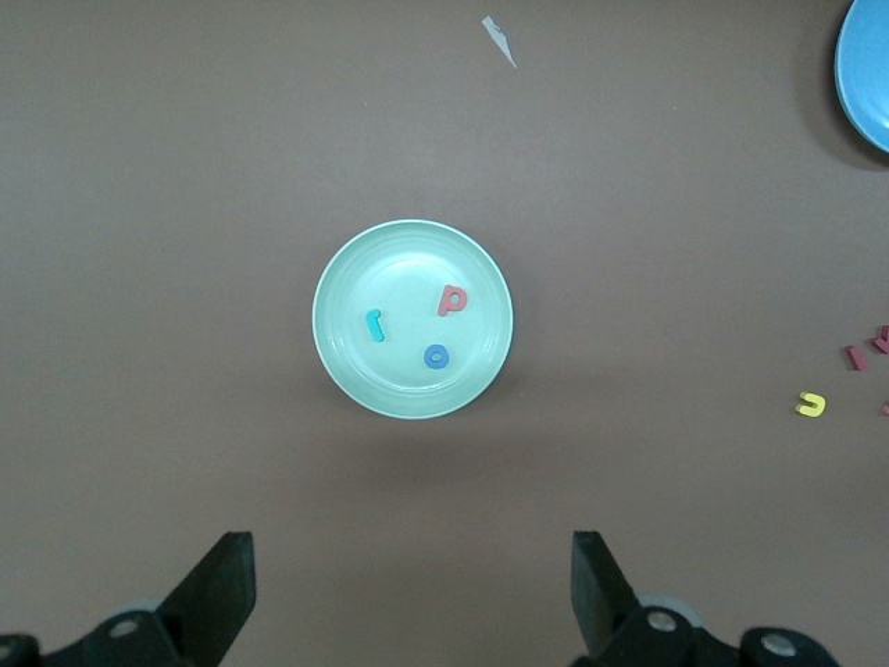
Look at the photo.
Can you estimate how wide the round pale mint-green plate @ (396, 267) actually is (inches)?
That'd be about 7.7in.
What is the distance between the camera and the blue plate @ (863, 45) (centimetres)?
Roughly 50.5cm.
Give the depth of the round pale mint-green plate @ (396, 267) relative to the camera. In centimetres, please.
Looks like 54.2cm.
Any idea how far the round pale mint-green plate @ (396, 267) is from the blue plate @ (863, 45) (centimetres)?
That's roughly 48.9cm.
